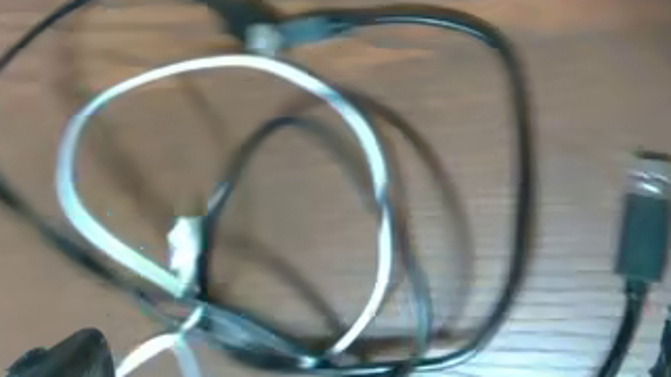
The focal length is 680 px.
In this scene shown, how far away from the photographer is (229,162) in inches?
11.80

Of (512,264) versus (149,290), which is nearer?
(512,264)

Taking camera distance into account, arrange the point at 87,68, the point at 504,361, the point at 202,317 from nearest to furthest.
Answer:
1. the point at 504,361
2. the point at 202,317
3. the point at 87,68

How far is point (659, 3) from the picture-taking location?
8.60 inches

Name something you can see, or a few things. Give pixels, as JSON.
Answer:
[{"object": "black cable", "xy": [521, 179]}, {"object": "white cable", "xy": [237, 61]}]

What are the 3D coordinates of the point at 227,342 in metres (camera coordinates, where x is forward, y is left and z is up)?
(0.300, 0.046, -0.066)

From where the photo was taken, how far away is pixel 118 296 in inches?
12.96

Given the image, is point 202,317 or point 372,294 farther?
point 202,317

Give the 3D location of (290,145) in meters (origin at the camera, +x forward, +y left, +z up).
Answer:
(0.285, 0.018, 0.018)

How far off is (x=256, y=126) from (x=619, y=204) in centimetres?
15.0

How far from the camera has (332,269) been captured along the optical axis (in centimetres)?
27.6

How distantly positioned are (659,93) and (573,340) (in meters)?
0.089

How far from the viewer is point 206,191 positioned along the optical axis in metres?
0.305

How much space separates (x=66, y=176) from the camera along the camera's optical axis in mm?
345

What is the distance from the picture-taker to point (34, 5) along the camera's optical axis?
358mm

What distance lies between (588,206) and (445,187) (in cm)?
5.2

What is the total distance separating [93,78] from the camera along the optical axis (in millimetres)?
338

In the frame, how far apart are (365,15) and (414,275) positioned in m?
0.104
